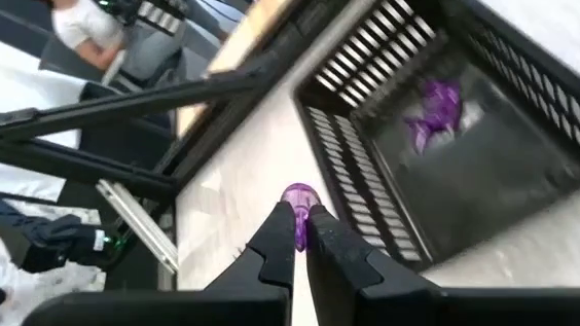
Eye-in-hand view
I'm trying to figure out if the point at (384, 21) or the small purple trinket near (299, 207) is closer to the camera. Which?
The small purple trinket near (299, 207).

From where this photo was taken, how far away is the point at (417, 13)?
Approximately 21.4 centimetres.

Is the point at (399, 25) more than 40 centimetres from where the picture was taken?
No.

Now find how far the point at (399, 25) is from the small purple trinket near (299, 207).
Approximately 16.9 centimetres.

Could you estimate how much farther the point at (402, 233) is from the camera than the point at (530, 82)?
Approximately 4.3 centimetres.

